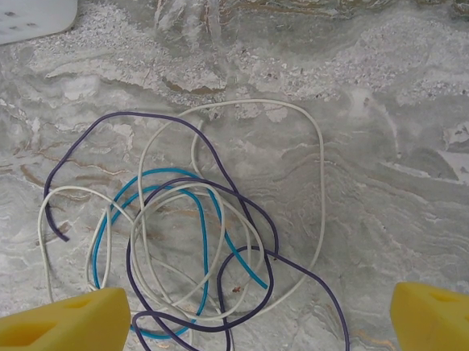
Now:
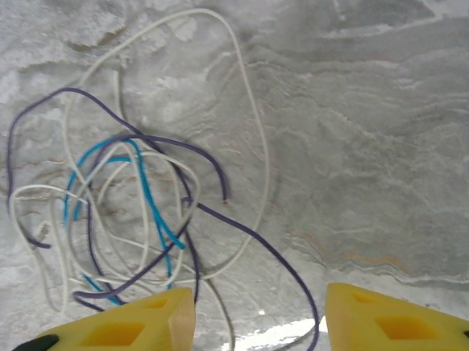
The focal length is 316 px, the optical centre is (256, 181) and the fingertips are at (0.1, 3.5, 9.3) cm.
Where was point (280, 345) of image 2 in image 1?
out of view
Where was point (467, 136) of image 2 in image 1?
[462, 267]
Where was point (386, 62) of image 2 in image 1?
[420, 197]
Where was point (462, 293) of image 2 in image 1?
out of view
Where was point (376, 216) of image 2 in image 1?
[387, 306]
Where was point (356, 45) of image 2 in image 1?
[403, 178]
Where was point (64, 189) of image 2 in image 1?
[112, 200]
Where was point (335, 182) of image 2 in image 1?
[362, 271]
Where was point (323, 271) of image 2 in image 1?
[333, 341]
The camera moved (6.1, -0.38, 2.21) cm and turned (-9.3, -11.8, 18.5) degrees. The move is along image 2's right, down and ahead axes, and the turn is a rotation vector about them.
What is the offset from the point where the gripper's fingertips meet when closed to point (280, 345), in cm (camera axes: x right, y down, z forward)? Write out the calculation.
Match in image 1: out of view, so can't triangulate
Estimated depth ≈ 13.8 cm
Right of the camera = (x − centre x) × depth / focal length = (280 − 256) × 13.8 / 316 = 1.0 cm
Down from the camera = (y − centre y) × depth / focal length = (345 − 181) × 13.8 / 316 = 7.2 cm
Offset = (right, down, depth) − fingertips = (1.0, 7.2, 13.8) − (0.1, 3.5, 9.3) = (0.9, 3.7, 4.5) cm
Is that point where the fingertips would close? no
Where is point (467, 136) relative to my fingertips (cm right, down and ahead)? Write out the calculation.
Match in image 1: (462, 267)
Lens distortion: small
Corrected for the turn = (462, 267) rotated by (9.3, 11.8, -18.5) degrees = (578, 133)
Disparity in x = 578 − 467 = 111 px
Pixels from centre = 578 − 256 = 322 px
Depth = (focal length × move right − pixels from centre × move ahead) / disparity = (316 × 6.1 − 322 × 2.21) / 111 = (1927.6 − 711.62) / 111 = 1215.98 / 111 = 11.0 cm
Right of the camera ≈ 7.5 cm
Down from the camera ≈ -1.6 cm
Offset = (right, down, depth) − fingertips = (7.5, -1.6, 11.0) − (0.1, 3.5, 9.3) = (7.4, -5.1, 1.7) cm
Is that point where the fingertips would close? no
